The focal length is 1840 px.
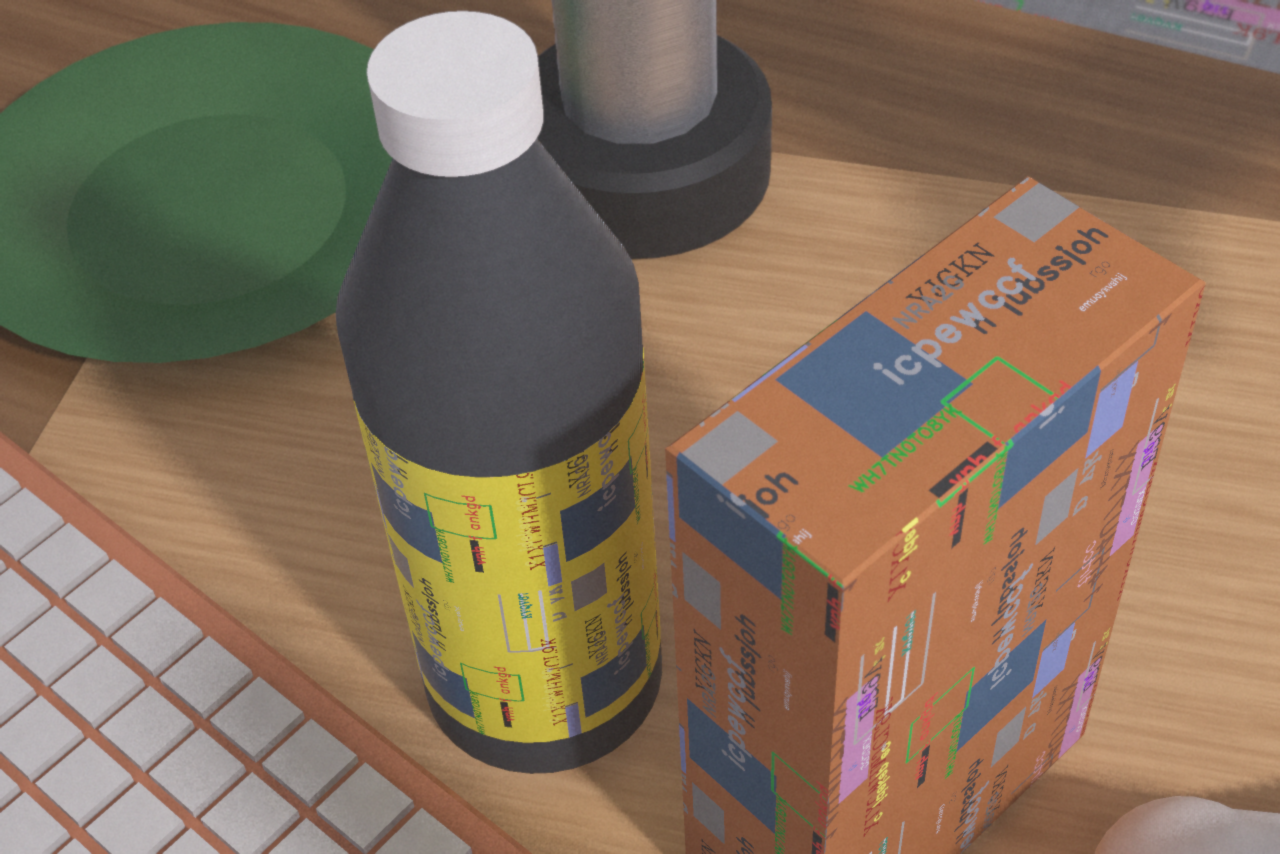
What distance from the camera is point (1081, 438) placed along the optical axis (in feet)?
1.089

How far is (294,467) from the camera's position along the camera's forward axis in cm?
51.9

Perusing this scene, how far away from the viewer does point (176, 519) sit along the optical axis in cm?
50.9

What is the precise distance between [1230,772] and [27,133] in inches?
16.36

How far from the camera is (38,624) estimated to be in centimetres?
46.7

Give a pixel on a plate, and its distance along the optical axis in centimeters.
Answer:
[187,192], 59.0 centimeters

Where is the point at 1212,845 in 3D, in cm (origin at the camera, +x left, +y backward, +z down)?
(-12.0, -38.6, 8.8)

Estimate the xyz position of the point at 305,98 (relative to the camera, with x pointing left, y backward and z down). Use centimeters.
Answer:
(11.1, -61.2, -10.9)

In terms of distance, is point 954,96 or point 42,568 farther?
point 954,96

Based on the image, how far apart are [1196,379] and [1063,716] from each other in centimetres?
14.0

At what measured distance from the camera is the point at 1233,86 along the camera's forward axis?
0.610m

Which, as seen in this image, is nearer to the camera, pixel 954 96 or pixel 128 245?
pixel 128 245

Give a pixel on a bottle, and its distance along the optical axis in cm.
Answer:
[503, 408], 34.9 cm

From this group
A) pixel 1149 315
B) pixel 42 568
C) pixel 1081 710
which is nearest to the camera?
pixel 1149 315

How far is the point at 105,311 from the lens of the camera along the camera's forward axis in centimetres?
54.8

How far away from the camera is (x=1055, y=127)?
60.0 centimetres

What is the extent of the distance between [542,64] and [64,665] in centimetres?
23.7

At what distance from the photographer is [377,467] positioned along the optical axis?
38.3 cm

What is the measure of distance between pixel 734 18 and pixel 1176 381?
0.330m
